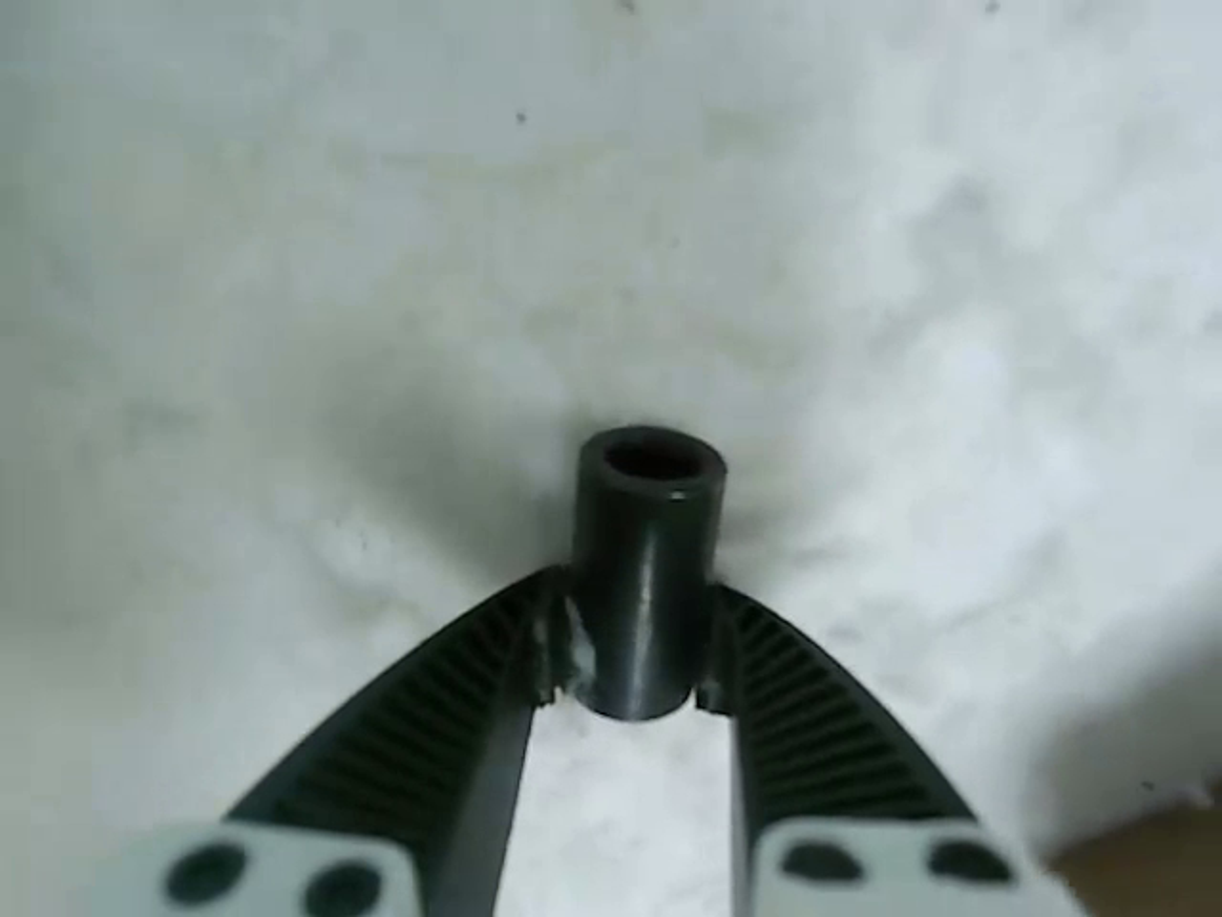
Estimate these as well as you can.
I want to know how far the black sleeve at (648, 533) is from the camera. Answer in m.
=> 0.097
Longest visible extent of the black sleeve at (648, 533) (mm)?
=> 38
